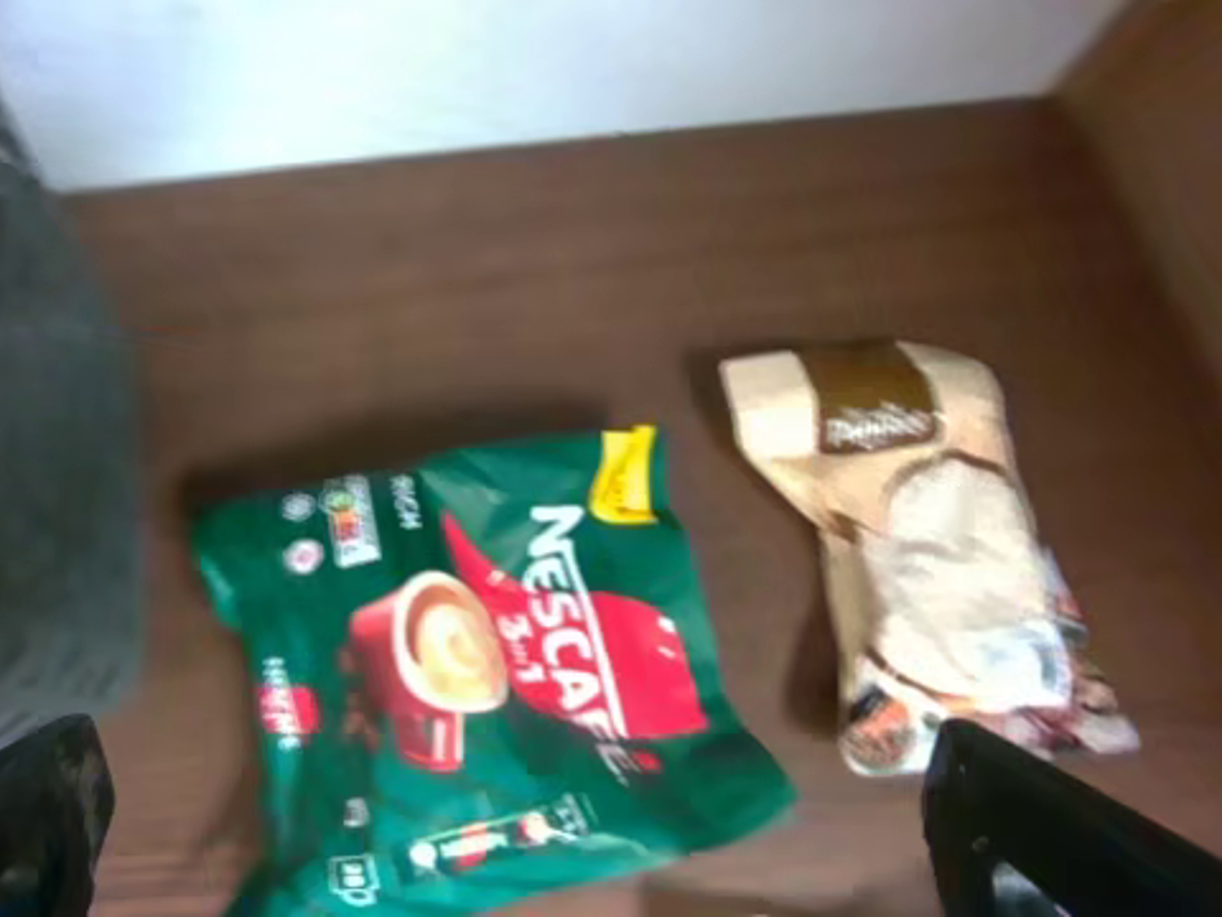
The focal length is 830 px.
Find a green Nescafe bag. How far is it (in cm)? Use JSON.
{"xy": [512, 752], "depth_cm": 31.0}
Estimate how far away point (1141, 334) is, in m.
0.497
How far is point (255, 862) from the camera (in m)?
0.372
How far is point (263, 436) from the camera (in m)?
0.455
